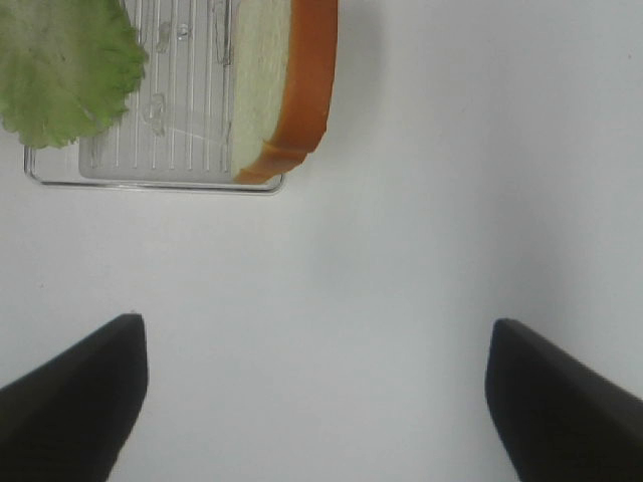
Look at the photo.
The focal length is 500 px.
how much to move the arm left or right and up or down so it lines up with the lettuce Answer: Left by 13.3 centimeters, up by 5.8 centimeters
